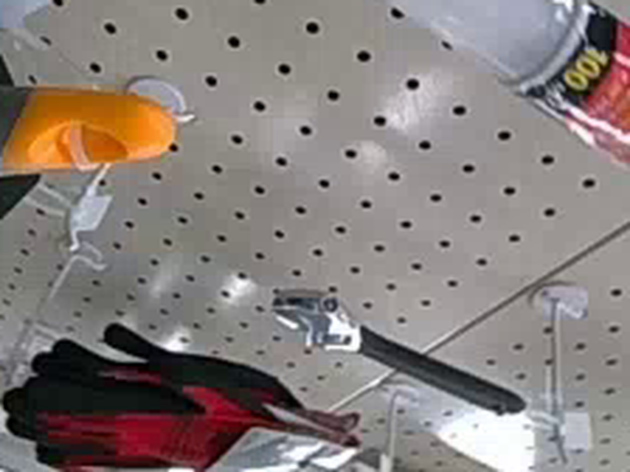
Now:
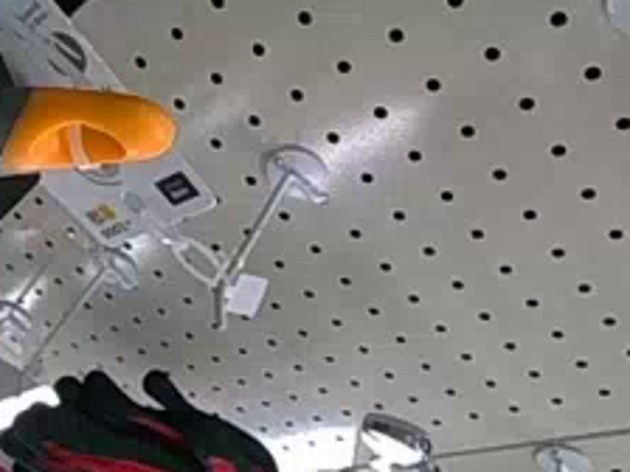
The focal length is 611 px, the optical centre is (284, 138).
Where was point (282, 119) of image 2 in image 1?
[114, 56]
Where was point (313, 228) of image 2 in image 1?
[202, 149]
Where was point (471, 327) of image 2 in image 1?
[389, 192]
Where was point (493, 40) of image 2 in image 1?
out of view
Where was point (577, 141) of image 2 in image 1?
out of view
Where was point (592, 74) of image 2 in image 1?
out of view
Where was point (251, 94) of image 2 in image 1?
[78, 44]
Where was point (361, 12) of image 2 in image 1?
out of view
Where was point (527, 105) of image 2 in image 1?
out of view
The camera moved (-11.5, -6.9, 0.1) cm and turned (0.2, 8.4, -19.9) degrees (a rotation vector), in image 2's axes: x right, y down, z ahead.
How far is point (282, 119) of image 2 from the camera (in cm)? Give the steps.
Match in image 1: (114, 56)
Lens distortion: small
With the camera's turn undone = (114, 56) rotated by (-0.2, -8.4, 19.9) degrees = (55, -17)
Parallax in x = 55 - 282 = -227 px
Pixels from centre = 55 - 284 = -229 px
Depth = (focal length · move right - pixels from centre · move ahead) / parallax = (611 · (-11.5) - (-229) · 0.1) / (-227) = (-7026.5 - (-22.9)) / (-227) = -7003.6 / (-227) = 30.9 cm
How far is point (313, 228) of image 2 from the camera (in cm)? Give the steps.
Match in image 1: (202, 149)
Lens distortion: small
With the camera's turn undone = (202, 149) rotated by (-0.2, -8.4, 19.9) degrees = (111, 106)
Parallax in x = 111 - 313 = -202 px
Pixels from centre = 111 - 284 = -173 px
Depth = (focal length · move right - pixels from centre · move ahead) / parallax = (611 · (-11.5) - (-173) · 0.1) / (-202) = (-7026.5 - (-17.3)) / (-202) = -7009.2 / (-202) = 34.7 cm
